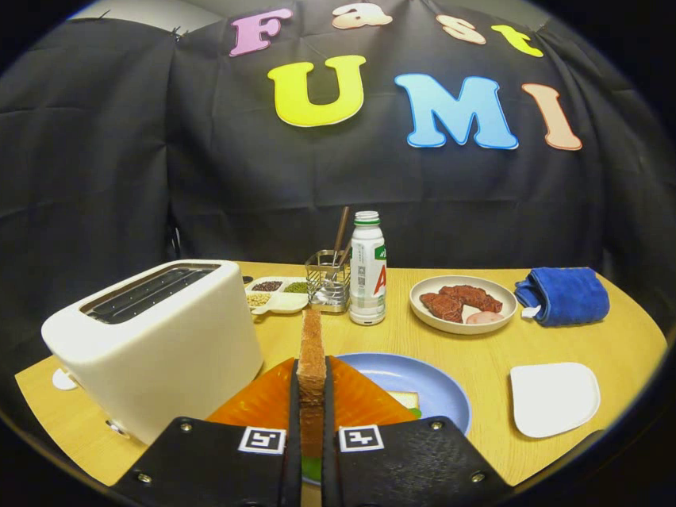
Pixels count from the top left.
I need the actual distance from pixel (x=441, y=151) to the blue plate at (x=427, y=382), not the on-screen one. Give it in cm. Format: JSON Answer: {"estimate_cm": 65.3}
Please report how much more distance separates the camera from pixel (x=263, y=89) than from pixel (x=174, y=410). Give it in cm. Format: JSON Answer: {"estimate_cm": 51.8}
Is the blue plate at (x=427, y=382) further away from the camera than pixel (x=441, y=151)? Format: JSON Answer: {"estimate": false}
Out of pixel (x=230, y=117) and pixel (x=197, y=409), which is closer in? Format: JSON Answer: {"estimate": "pixel (x=197, y=409)"}
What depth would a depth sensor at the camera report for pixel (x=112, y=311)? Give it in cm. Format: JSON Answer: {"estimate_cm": 15.3}
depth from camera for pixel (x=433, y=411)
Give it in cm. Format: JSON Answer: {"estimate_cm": 21.4}
